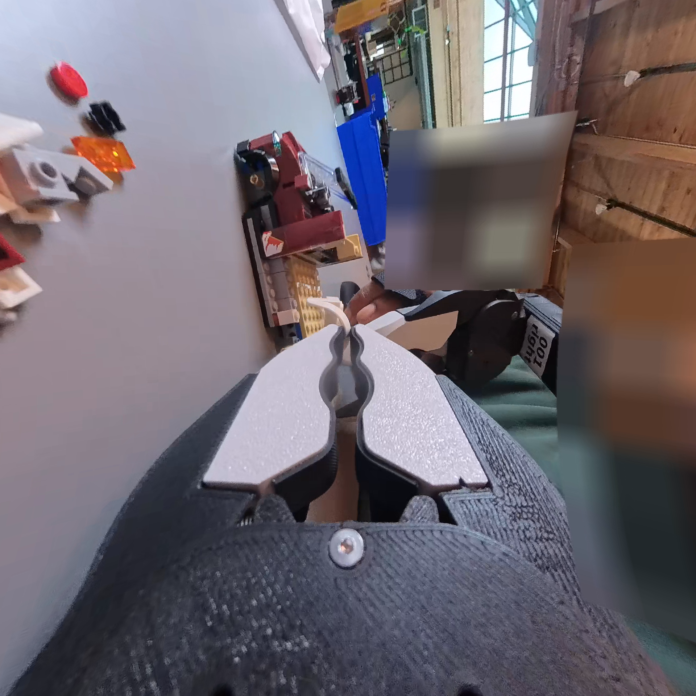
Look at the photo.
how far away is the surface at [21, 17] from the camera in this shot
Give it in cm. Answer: It's roughly 7.9 centimeters from the lens.
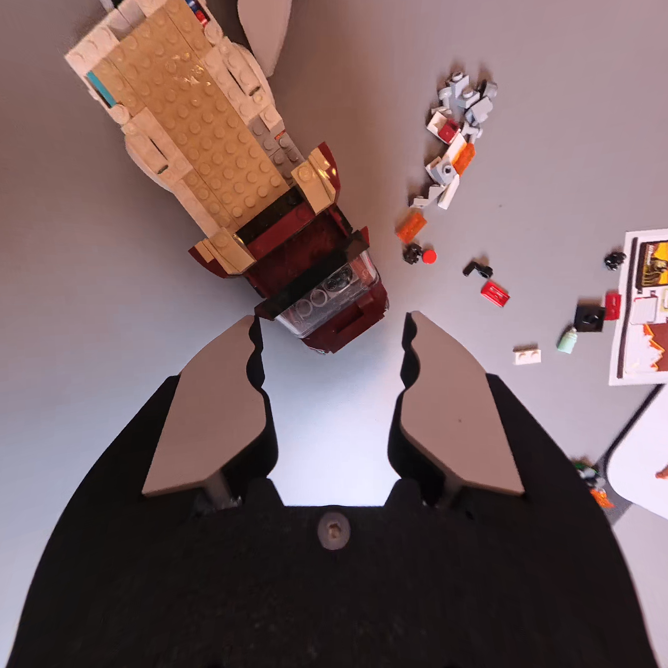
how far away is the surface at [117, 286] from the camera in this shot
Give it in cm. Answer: It's roughly 16.5 centimeters from the lens.
